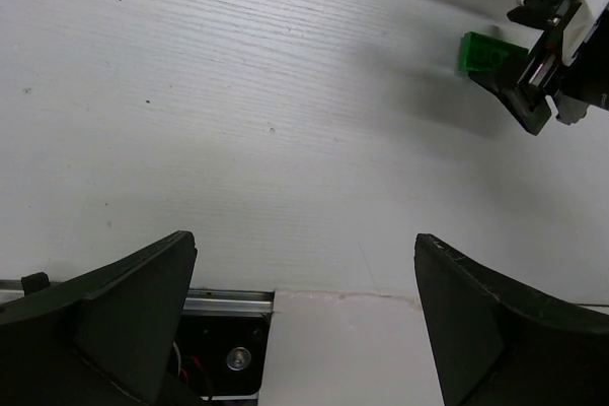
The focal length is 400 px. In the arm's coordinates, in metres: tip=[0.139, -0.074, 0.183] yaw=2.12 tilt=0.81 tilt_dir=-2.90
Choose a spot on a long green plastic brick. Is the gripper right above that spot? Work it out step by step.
Long green plastic brick: at (482, 53)
Going straight down, the gripper lands at: (243, 191)
Error right in the picture ≈ 0.205 m
Error up in the picture ≈ 0.116 m
Picture right, in the arm's axes = (cos(yaw), sin(yaw)) = (cos(2.12), sin(2.12)) = (-0.522, 0.853)
Picture up, in the arm's axes = (-sin(yaw), cos(yaw)) = (-0.853, -0.522)
Move = error right · picture right + error up · picture up = 0.205 · (-0.522, 0.853) + 0.116 · (-0.853, -0.522) = (-0.206, 0.114) m
Target = tip + move = (0.139, -0.074) + (-0.206, 0.114) = (-0.067, 0.040) m
Length of the move = √((-0.206)² + 0.114²) = 0.235 m
Lined up (within 0.02 m)? 0.235 ≥ 0.02, so no
